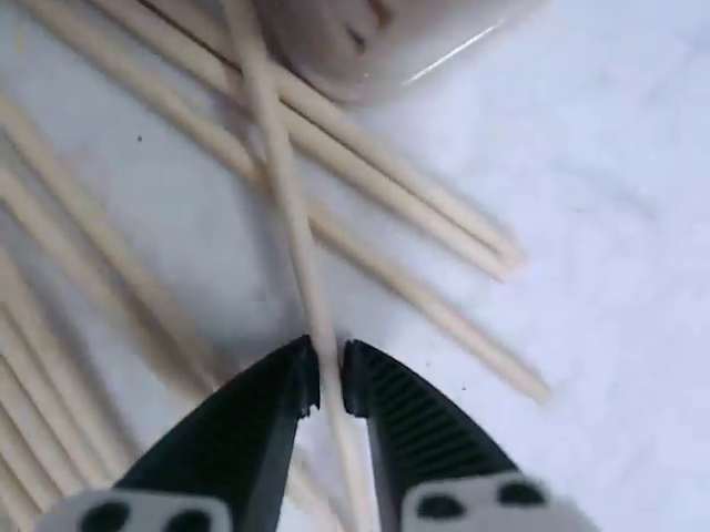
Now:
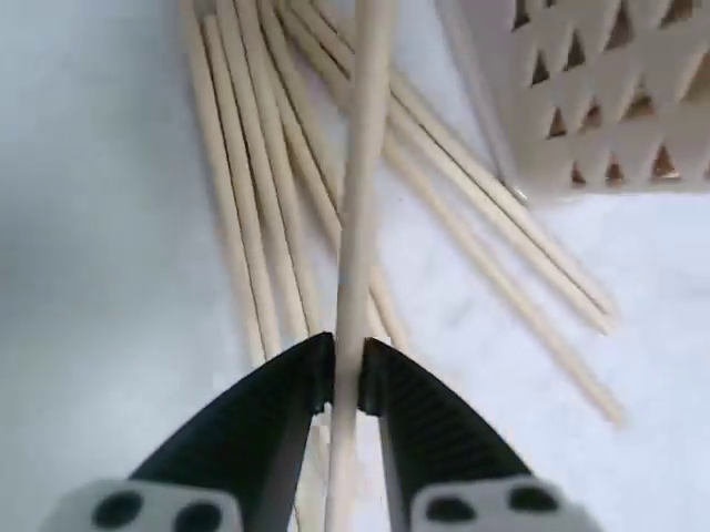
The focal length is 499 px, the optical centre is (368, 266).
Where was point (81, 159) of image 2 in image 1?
out of view
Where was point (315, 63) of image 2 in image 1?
out of view
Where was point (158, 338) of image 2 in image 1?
out of view
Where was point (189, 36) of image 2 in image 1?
out of view
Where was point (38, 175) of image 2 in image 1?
out of view
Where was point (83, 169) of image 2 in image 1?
out of view
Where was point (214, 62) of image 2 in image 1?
out of view
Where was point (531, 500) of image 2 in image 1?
on the gripper
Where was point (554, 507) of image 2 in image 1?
on the gripper
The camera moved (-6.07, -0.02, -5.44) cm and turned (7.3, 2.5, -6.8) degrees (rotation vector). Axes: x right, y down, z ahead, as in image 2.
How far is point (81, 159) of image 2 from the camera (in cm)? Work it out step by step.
In image 1: out of view, so can't triangulate
Depth by eye ≈ 14.5 cm
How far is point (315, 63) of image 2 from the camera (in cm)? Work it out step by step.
In image 1: out of view, so can't triangulate
Depth by eye ≈ 15.4 cm
